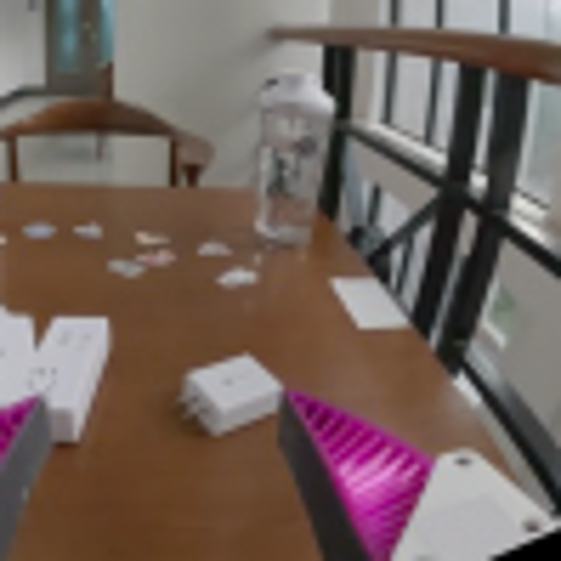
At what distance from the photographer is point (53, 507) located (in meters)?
0.241

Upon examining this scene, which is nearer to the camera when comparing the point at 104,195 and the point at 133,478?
the point at 133,478

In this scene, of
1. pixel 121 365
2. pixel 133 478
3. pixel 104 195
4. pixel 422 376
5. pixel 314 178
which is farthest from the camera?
pixel 104 195

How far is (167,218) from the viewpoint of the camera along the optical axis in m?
0.654

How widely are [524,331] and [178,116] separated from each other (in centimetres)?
276.5

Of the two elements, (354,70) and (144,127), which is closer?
(354,70)

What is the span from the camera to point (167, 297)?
47.2cm

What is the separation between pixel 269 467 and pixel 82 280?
0.285 m

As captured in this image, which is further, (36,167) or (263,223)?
(36,167)

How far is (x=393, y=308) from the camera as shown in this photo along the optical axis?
20.08 inches

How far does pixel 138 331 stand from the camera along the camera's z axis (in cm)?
41.3

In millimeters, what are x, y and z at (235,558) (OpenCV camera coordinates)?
(-14, 151, 237)

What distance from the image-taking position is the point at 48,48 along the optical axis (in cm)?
647.0

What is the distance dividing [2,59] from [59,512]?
22.857 ft

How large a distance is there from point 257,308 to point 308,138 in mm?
201

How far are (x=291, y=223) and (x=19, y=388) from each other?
1.255 ft

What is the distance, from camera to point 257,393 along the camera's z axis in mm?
329

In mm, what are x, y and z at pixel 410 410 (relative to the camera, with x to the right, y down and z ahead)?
(105, 101, 367)

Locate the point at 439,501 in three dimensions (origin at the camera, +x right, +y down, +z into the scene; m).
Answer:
(0.036, 0.047, 0.093)

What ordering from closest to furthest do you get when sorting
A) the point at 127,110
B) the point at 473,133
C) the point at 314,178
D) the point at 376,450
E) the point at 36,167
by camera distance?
the point at 376,450, the point at 314,178, the point at 473,133, the point at 127,110, the point at 36,167

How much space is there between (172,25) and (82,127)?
1.769 ft

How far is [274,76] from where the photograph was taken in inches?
60.75

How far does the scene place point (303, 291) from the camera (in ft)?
1.700
